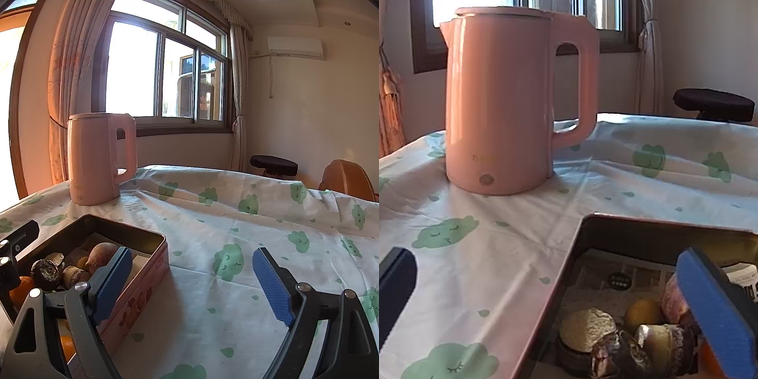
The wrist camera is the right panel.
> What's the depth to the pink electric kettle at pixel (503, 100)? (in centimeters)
33.1 centimeters
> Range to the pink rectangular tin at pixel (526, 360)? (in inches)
5.3 inches
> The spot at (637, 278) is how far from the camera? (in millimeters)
243 millimeters
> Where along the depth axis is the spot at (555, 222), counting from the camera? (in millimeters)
314 millimeters
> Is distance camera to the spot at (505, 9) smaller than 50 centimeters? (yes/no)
yes
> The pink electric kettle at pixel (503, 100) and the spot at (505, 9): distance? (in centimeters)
10.1 centimeters
